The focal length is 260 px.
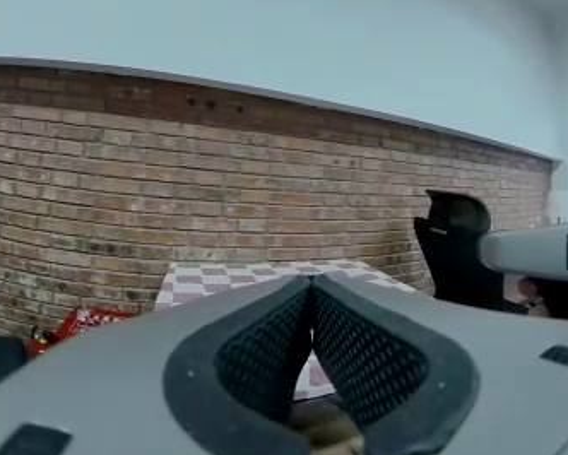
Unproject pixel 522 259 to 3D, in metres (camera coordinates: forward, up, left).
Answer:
(0.117, -0.027, -0.132)

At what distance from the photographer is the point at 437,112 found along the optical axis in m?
1.083

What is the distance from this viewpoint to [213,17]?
2.334ft

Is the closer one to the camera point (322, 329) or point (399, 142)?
point (322, 329)

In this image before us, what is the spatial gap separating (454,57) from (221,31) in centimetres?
129.6

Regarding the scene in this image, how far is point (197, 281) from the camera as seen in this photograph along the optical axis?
86.0 centimetres

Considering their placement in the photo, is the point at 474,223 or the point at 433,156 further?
the point at 433,156

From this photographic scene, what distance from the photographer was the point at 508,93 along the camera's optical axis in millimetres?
1283

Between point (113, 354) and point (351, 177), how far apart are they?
116.5cm

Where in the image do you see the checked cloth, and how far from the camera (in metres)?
(235, 276), 0.934 metres

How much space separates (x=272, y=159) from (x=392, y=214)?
0.670 meters

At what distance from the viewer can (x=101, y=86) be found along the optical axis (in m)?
0.776

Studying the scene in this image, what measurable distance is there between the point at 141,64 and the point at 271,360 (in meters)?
0.948

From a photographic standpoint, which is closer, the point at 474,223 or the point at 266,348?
the point at 266,348

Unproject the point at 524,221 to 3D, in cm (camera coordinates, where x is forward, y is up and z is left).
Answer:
(174.6, -9.1, -204.0)

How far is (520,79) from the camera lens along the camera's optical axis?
52.29 inches

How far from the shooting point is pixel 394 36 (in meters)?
0.931

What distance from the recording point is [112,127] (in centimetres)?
82.6
